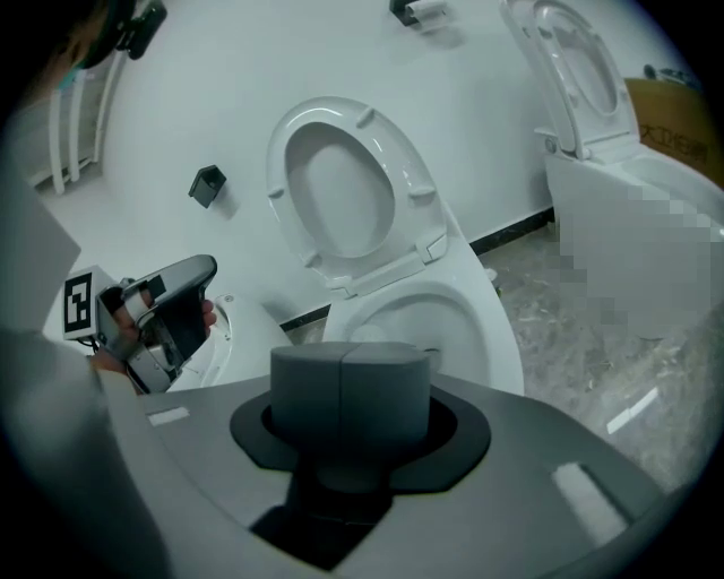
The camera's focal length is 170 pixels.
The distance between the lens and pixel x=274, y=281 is 40.1 in.
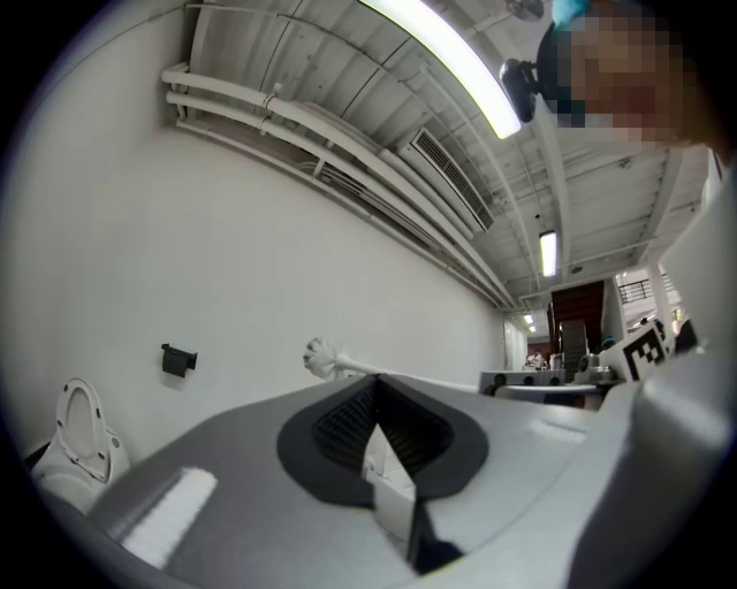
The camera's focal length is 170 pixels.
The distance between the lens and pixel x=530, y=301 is 123.6 in.
